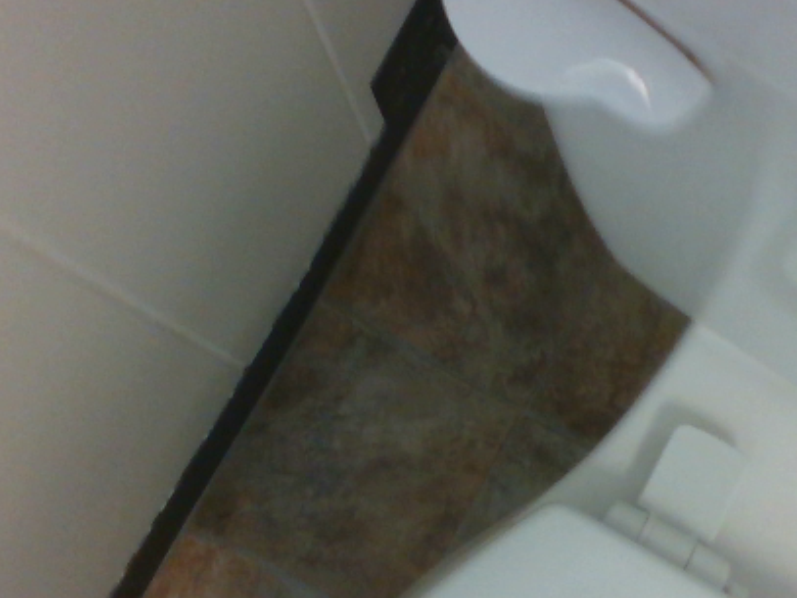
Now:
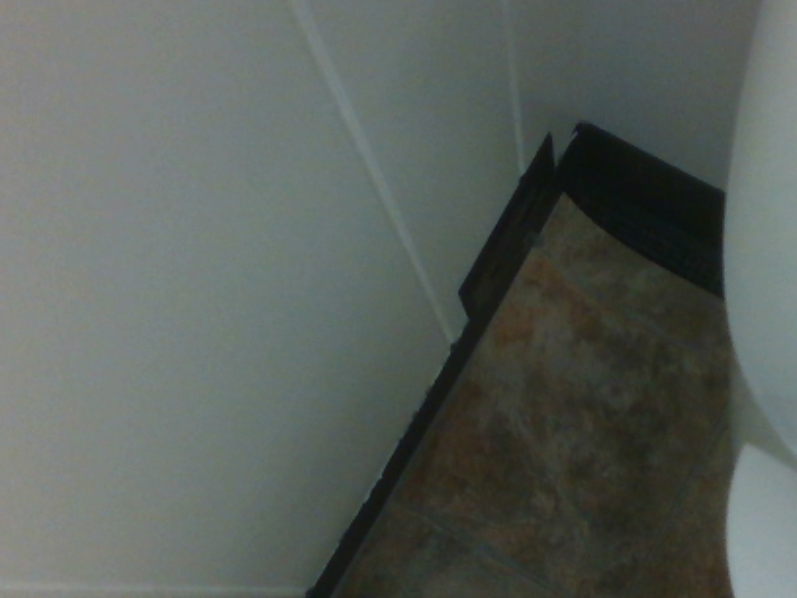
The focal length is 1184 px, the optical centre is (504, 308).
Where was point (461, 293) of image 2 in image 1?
[373, 88]
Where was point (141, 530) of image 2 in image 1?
[77, 210]
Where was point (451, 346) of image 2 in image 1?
[369, 147]
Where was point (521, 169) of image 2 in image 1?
out of view
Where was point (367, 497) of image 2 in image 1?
[297, 286]
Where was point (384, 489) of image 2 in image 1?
[315, 286]
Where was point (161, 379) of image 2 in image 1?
[84, 57]
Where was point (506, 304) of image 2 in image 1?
[425, 127]
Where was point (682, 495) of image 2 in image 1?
[586, 296]
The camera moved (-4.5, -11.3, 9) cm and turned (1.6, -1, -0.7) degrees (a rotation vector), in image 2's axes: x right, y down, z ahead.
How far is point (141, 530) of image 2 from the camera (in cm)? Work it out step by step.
Same point in image 1: (77, 210)
Lens distortion: small
Without the rotation = (77, 210) rotated by (-1.6, 1, 0.7) degrees = (102, 239)
Disparity in y = 239 - 530 = -291 px
Pixels from centre = 239 - 308 = -69 px
Depth = (focal length * move down - pixels from centre * move ahead) / disparity = (1184 * (-11.3) - (-69) * 9) / (-291) = (-13379.2 - (-621)) / (-291) = -12758.2 / (-291) = 43.8 cm
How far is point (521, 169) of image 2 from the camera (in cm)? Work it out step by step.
Same point in image 1: out of view, so can't triangulate
Estimated depth ≈ 69.5 cm
